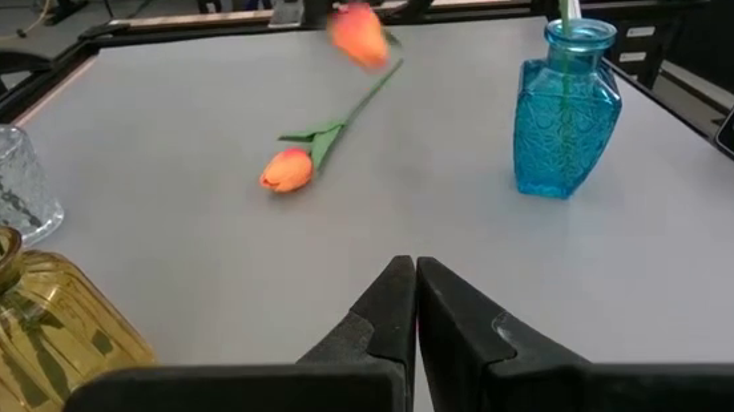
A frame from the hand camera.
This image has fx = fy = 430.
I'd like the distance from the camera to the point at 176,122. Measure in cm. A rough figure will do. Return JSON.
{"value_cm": 48}
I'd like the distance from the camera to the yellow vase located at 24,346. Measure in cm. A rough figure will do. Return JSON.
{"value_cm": 17}
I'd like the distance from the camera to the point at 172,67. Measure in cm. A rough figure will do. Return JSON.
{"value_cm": 61}
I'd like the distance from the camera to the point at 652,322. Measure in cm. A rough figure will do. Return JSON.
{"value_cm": 26}
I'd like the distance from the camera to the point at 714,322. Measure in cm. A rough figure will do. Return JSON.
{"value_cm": 25}
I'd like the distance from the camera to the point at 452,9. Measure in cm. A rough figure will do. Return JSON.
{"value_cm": 73}
